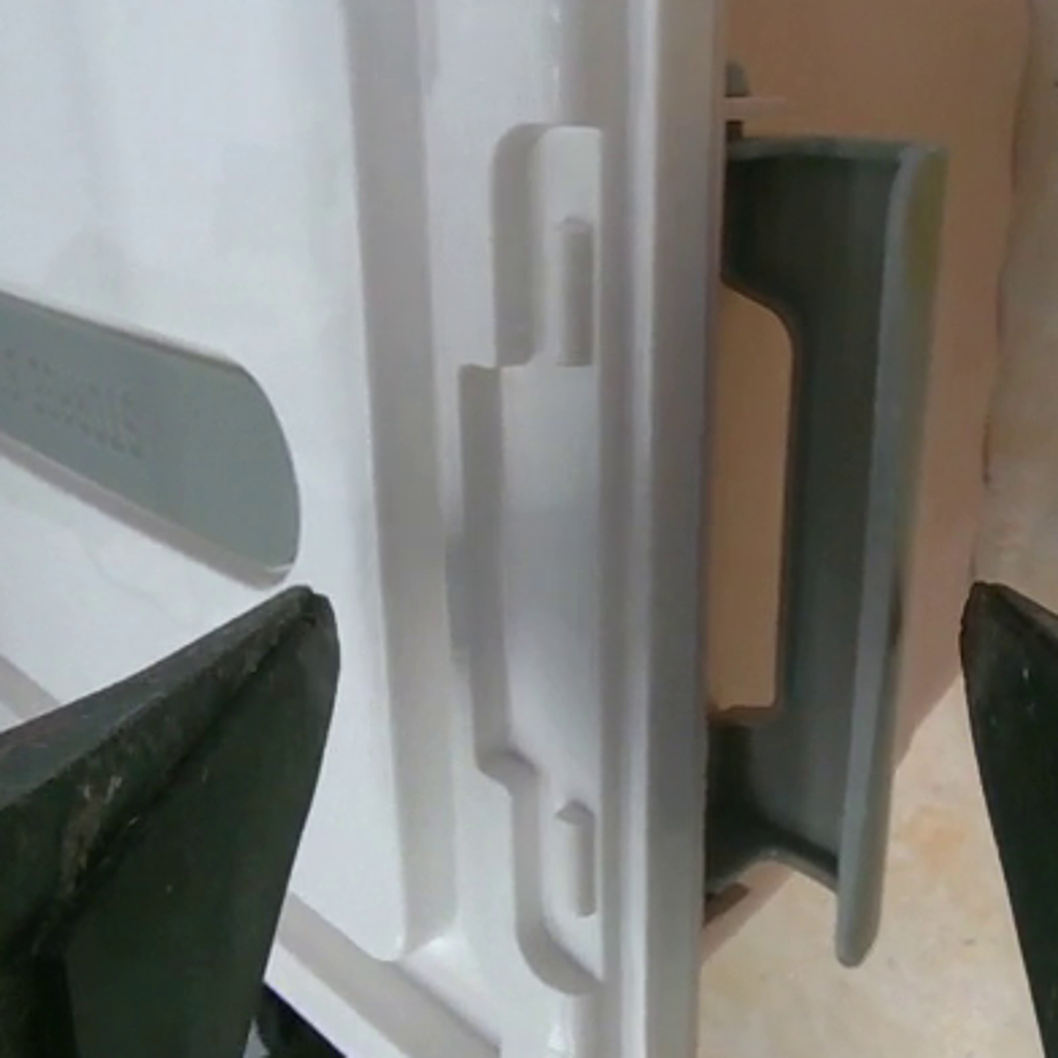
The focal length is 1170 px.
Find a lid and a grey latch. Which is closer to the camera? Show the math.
Lid: pixel (246, 68), depth ≈ 14.9 cm
Grey latch: pixel (835, 198), depth ≈ 12.9 cm
Compare the depths: 12.9 < 14.9
Closer to the camera: grey latch
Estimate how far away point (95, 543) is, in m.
0.223
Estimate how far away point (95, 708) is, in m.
0.101
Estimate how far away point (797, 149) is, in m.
0.132
